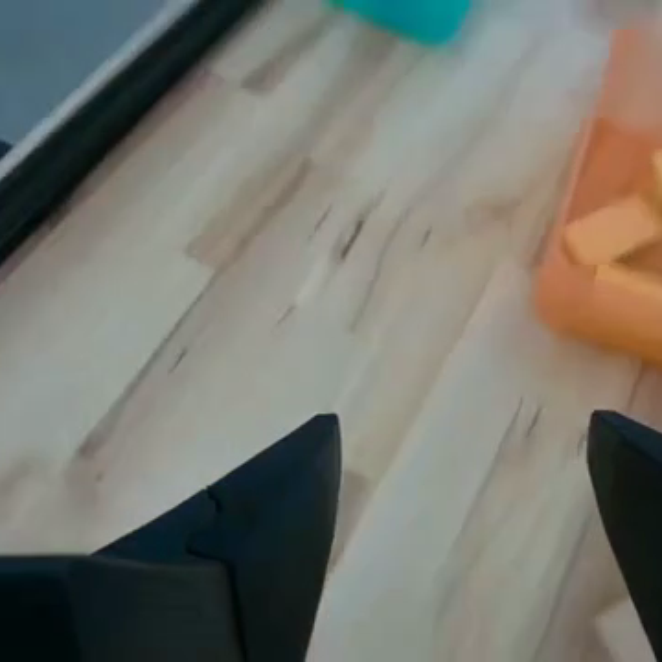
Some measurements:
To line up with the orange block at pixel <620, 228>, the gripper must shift right.
